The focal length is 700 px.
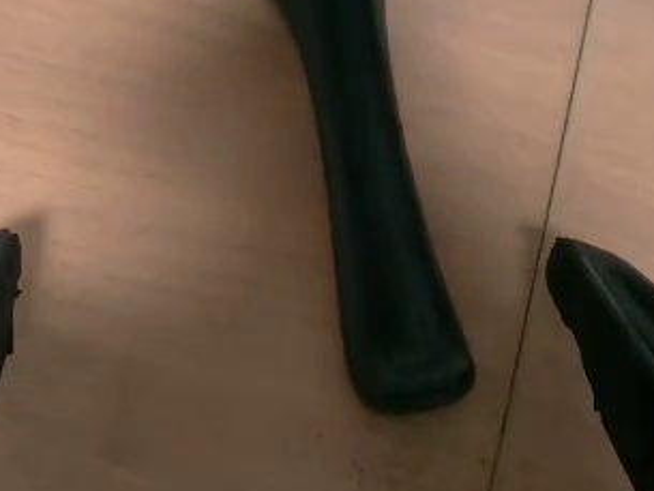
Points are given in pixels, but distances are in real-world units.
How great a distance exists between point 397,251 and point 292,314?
0.083ft

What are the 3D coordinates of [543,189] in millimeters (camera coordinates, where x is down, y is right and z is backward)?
(-12, 47, -162)

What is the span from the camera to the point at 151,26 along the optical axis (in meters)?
0.165

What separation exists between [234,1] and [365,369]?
0.306ft

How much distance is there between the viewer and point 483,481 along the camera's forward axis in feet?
0.456

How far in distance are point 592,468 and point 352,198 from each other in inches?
2.78

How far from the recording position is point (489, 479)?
0.139 meters

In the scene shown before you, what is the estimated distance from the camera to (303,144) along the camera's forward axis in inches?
6.29

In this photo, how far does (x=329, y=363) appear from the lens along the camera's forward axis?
14.5cm

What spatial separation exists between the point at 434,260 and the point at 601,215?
0.135 feet

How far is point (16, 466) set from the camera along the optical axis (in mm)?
131

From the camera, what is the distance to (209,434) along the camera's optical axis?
138 mm

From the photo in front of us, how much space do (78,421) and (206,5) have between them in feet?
0.332

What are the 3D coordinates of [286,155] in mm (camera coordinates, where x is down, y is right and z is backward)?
(-20, -10, -158)

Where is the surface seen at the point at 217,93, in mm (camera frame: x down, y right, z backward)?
(-35, -26, -161)

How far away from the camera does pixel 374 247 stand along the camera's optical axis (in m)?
0.143

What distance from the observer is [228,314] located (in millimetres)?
146

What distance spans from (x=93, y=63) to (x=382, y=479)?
0.371 ft
